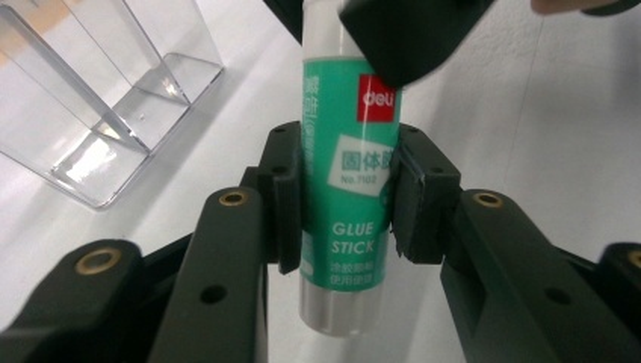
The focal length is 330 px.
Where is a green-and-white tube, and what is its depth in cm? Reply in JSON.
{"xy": [353, 106], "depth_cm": 8.3}
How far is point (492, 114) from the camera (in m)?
0.185
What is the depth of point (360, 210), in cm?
9.0
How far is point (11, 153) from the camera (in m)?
0.139
